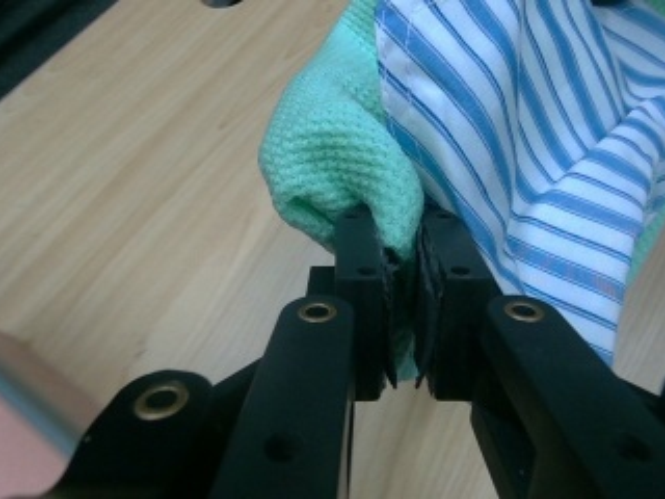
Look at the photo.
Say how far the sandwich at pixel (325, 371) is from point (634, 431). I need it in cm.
Sandwich not visible.
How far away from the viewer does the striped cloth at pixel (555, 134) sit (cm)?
About 11.5 centimetres.
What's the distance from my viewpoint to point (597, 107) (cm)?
About 11.9 centimetres.
